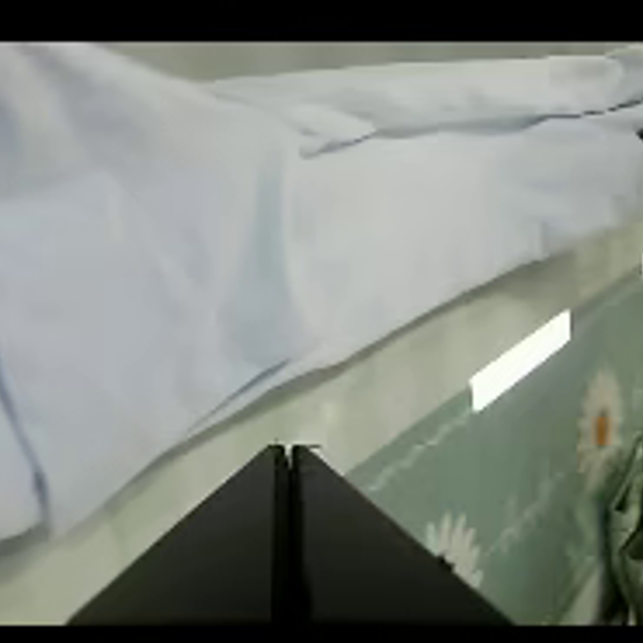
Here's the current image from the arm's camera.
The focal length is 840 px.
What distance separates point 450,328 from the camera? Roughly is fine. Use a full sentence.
Point 450,328 appears at a camera distance of 53cm.
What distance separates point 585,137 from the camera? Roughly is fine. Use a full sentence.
Point 585,137 appears at a camera distance of 66cm.
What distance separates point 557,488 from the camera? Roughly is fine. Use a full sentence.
Point 557,488 appears at a camera distance of 68cm.
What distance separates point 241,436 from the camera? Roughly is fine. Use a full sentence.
Point 241,436 appears at a camera distance of 38cm.
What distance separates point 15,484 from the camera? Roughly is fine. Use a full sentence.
Point 15,484 appears at a camera distance of 29cm.
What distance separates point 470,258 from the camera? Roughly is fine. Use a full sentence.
Point 470,258 appears at a camera distance of 54cm.
